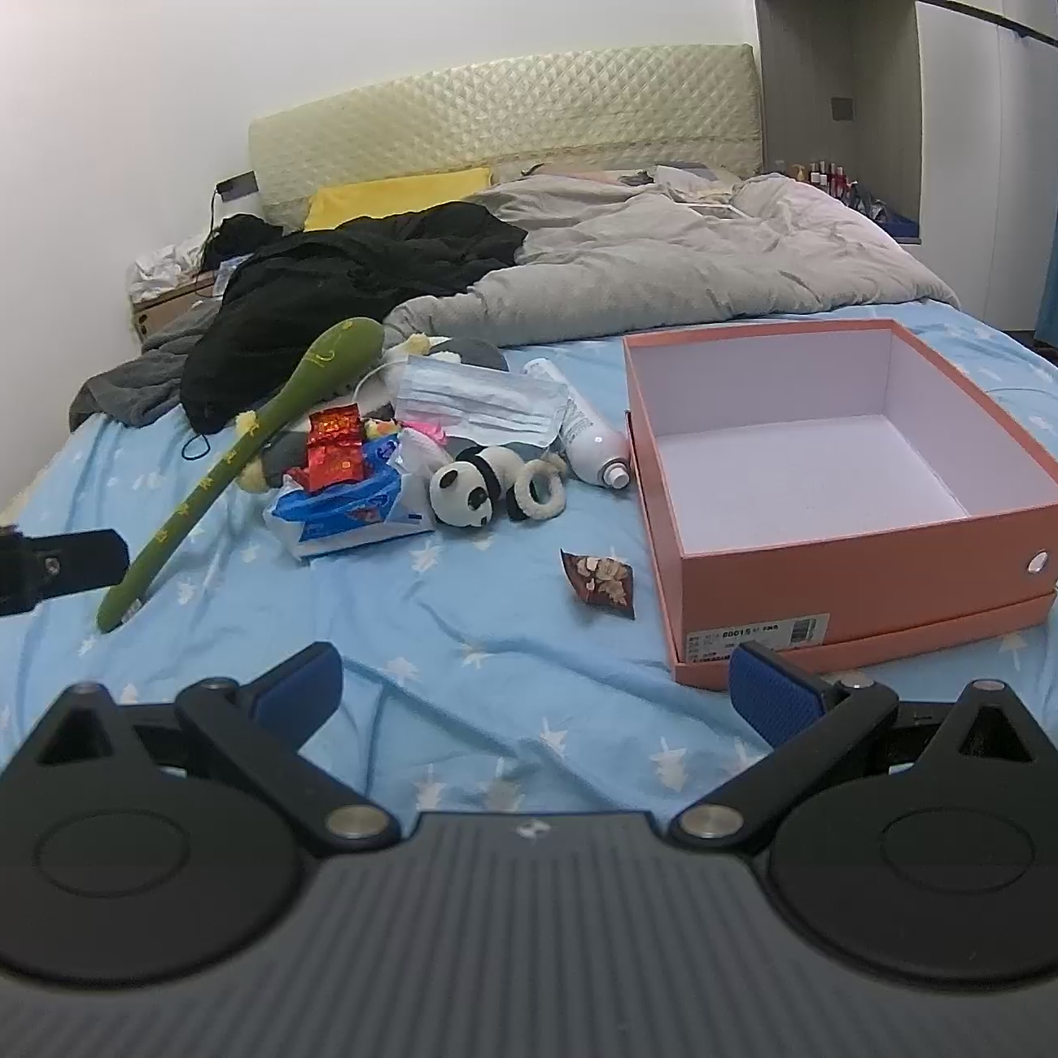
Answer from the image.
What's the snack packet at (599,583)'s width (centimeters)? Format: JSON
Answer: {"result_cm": 5.0}
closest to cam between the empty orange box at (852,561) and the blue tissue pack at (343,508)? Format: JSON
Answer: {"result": "empty orange box"}
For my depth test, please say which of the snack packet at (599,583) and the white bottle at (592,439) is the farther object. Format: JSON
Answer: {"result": "white bottle"}
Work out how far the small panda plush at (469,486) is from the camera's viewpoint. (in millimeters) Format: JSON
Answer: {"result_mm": 533}
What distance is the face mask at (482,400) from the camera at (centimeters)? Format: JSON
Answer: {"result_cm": 61.4}
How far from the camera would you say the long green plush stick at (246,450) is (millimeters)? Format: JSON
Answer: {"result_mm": 569}
